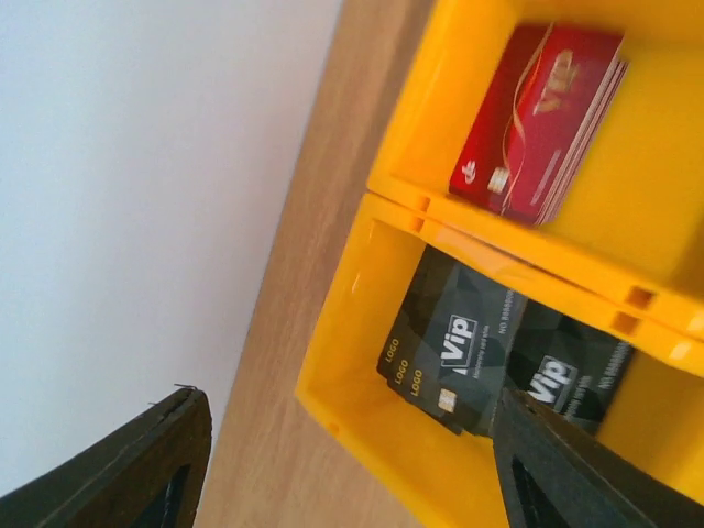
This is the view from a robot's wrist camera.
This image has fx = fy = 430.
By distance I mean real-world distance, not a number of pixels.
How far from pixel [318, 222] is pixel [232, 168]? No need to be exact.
Somewhere around 8 centimetres.
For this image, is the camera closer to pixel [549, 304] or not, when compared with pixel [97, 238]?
Yep
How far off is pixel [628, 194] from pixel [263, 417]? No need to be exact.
roughly 31 centimetres
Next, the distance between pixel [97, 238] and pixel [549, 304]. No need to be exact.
The distance is about 26 centimetres.
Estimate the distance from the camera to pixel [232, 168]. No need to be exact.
32 centimetres.
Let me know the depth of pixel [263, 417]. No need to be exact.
Approximately 37 centimetres.
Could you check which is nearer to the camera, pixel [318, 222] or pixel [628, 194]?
Pixel [628, 194] is closest.
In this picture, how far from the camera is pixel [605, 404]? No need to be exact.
The depth is 21 centimetres.
